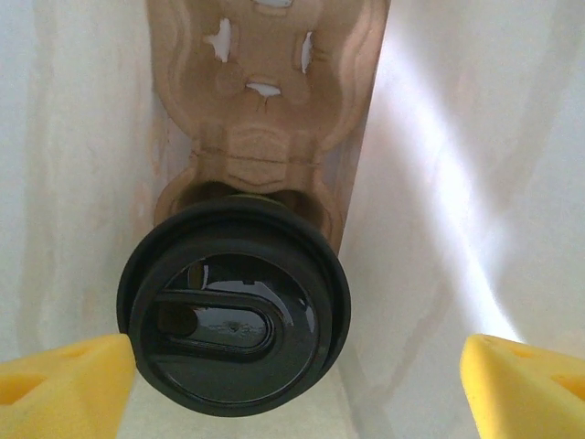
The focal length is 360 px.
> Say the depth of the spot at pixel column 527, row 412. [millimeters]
I'd say 68 millimeters.
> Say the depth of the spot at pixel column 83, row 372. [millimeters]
I'd say 73 millimeters.
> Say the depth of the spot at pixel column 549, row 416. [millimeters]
I'd say 63 millimeters.
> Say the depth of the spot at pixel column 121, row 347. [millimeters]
I'd say 87 millimeters.
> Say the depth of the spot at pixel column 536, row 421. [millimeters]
I'd say 66 millimeters.
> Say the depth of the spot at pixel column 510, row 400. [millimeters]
I'd say 74 millimeters.
